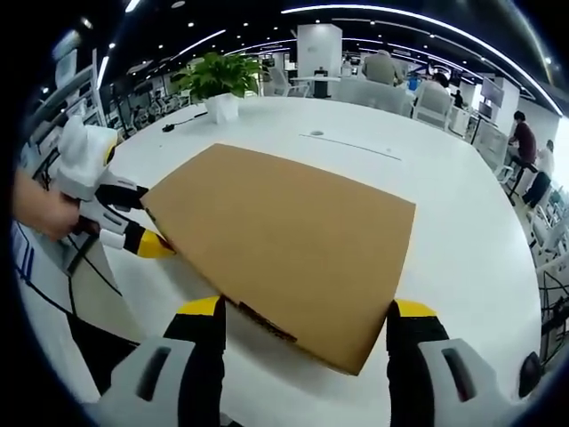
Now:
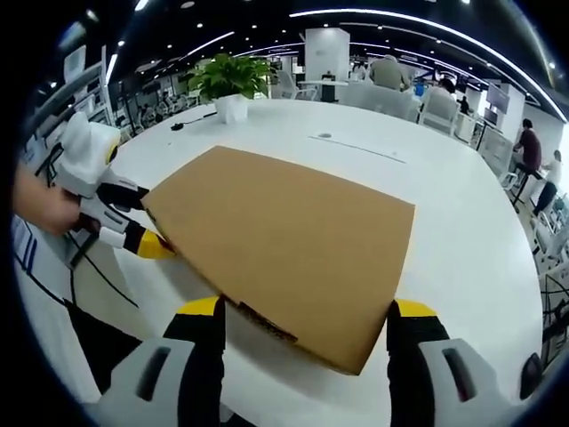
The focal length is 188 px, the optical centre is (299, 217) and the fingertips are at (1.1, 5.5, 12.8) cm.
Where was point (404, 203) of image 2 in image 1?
[405, 201]
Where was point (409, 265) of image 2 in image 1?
[409, 265]
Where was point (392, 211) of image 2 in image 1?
[392, 209]
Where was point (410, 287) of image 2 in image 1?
[409, 287]
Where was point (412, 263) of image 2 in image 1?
[411, 263]
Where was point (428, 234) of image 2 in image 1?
[426, 233]
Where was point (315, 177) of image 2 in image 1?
[314, 175]
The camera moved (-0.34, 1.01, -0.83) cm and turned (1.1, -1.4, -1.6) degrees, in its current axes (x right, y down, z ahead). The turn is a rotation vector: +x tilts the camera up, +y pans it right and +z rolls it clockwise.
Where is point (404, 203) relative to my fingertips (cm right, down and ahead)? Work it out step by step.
In image 1: (405, 201)
Lens distortion: too large to triangulate
Estimated depth ≈ 15.3 cm
Right of the camera ≈ 9.7 cm
Down from the camera ≈ -1.3 cm
Offset = (right, down, depth) - fingertips = (9.7, -1.3, 15.3) - (1.1, 5.5, 12.8) = (8.6, -6.8, 2.5) cm
Would the fingertips close on that exact spot? no
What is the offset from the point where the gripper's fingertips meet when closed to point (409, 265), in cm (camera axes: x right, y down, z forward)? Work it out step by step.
In image 1: (409, 265)
Lens distortion: too large to triangulate
Estimated depth ≈ 21.9 cm
Right of the camera ≈ 15.0 cm
Down from the camera ≈ 6.5 cm
Offset = (right, down, depth) - fingertips = (15.0, 6.5, 21.9) - (1.1, 5.5, 12.8) = (13.9, 1.0, 9.1) cm
Would the fingertips close on that exact spot? no
